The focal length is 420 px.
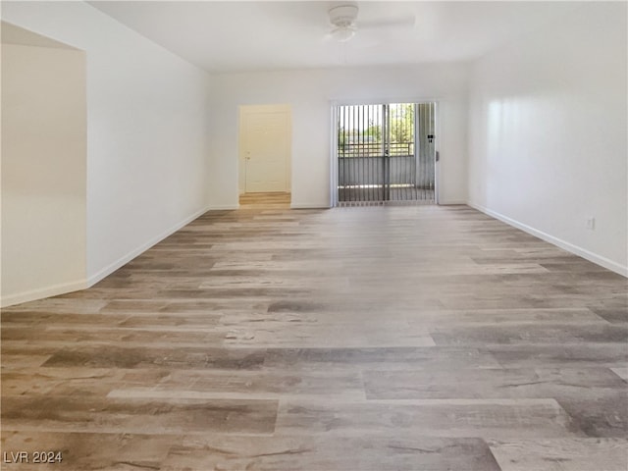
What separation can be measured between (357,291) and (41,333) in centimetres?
223

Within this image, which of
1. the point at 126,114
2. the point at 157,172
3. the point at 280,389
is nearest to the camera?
the point at 280,389

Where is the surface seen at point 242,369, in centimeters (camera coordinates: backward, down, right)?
(-222, 70, -37)

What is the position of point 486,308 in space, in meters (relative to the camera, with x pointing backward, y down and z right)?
(-3.00, 0.52, 1.22)

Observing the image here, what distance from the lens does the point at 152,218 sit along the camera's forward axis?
17.3 feet

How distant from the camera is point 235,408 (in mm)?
1859

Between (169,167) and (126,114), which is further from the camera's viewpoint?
(169,167)

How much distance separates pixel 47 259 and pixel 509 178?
576cm

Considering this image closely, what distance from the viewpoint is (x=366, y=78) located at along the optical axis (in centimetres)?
789

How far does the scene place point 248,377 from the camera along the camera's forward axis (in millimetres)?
2139

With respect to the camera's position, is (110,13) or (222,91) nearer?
(110,13)

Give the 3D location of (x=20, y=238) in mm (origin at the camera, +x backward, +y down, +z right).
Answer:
(-3303, 27, -2295)

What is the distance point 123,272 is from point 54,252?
707mm

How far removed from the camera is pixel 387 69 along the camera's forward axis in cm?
780

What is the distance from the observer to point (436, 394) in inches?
76.7

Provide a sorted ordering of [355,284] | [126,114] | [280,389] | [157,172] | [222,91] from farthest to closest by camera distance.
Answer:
[222,91], [157,172], [126,114], [355,284], [280,389]

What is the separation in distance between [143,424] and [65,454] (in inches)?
11.3

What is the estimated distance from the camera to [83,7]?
11.8 ft

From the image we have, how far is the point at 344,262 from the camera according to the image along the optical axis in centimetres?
434

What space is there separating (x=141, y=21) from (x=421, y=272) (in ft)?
12.5

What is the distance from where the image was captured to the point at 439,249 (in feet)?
15.7

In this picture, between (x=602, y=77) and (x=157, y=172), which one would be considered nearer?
(x=602, y=77)

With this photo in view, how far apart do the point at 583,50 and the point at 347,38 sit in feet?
8.00
